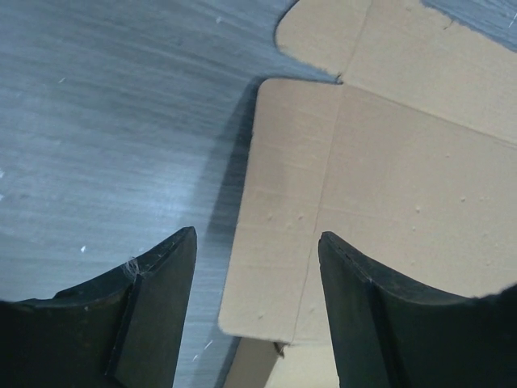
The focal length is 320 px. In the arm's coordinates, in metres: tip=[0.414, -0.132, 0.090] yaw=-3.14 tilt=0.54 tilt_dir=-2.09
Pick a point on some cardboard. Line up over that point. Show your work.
Cardboard: at (393, 159)
Spot straight below the gripper: (223, 177)
Error right in the picture ≈ 0.129 m
Error up in the picture ≈ 0.005 m
Picture right, in the arm's axes = (cos(yaw), sin(yaw)) = (cos(-3.14), sin(-3.14)) = (-1.000, -0.002)
Picture up, in the arm's axes = (-sin(yaw), cos(yaw)) = (0.002, -1.000)
Move = error right · picture right + error up · picture up = 0.129 · (-1.000, -0.002) + 0.005 · (0.002, -1.000) = (-0.129, -0.005) m
Target = tip + move = (0.414, -0.132) + (-0.129, -0.005) = (0.285, -0.137) m
Length of the move = √((-0.129)² + (-0.005)²) = 0.129 m
Lined up before the move (within 0.02 m)? 0.129 ≥ 0.02, so no
